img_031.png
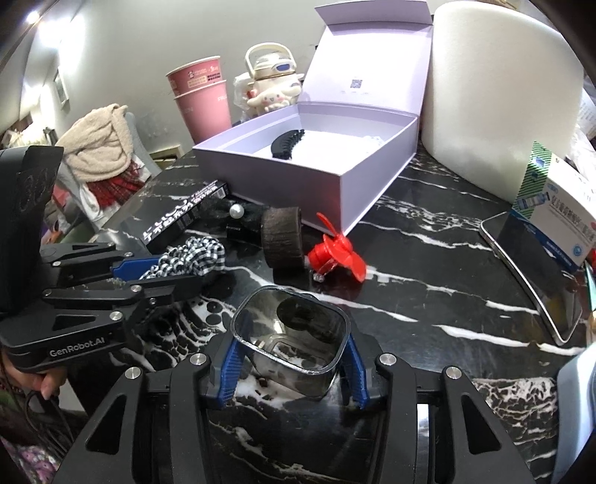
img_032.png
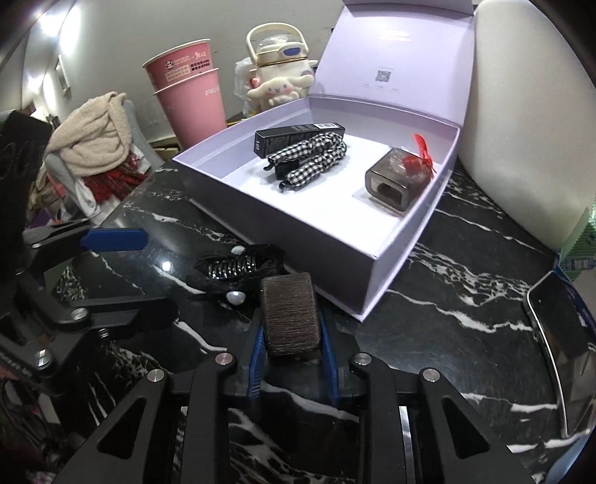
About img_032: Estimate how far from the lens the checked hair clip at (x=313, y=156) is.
approx. 21.8 centimetres
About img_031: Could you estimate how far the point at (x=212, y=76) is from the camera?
approx. 24.0 centimetres
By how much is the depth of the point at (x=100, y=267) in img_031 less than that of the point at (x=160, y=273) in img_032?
5.4 centimetres
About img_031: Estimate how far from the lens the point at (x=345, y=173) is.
approx. 14.7 centimetres
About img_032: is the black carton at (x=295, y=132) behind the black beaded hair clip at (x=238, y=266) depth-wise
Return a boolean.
true
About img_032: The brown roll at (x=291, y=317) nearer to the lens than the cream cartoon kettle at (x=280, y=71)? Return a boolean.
true
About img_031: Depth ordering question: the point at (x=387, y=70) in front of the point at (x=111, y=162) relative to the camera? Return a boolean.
true
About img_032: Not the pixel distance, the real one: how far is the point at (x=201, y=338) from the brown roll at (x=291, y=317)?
approx. 7.8 centimetres
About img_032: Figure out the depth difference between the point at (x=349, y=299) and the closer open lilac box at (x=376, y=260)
approx. 3.7 centimetres
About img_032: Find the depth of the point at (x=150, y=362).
approx. 12.8 centimetres
